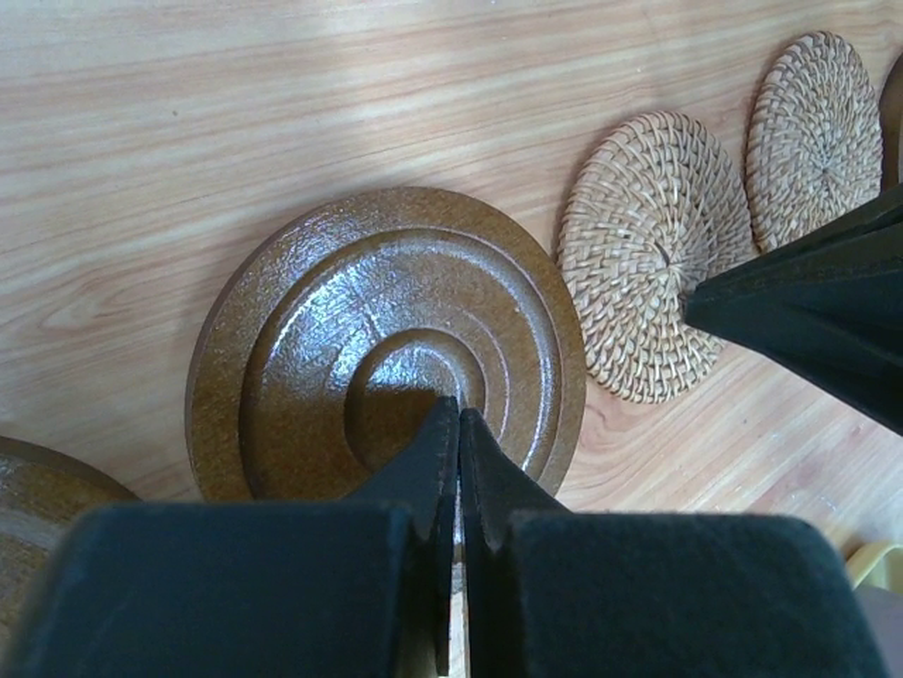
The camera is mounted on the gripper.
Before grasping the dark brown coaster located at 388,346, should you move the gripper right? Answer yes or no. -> No
